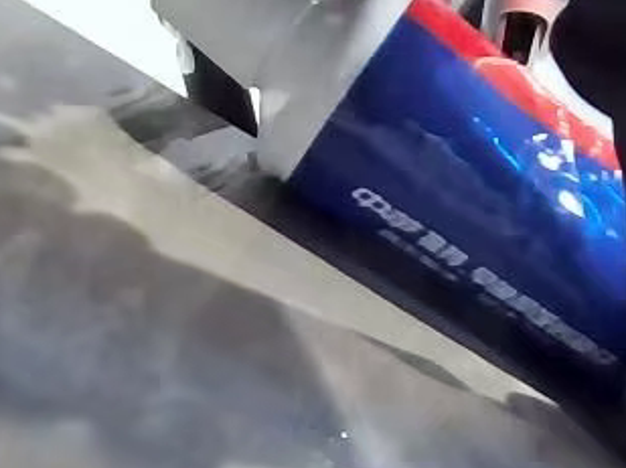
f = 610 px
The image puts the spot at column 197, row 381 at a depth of 11 centimetres.
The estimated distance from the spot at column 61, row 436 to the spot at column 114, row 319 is 2 centimetres.
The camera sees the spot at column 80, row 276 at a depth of 11 centimetres.
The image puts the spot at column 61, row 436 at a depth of 9 centimetres.
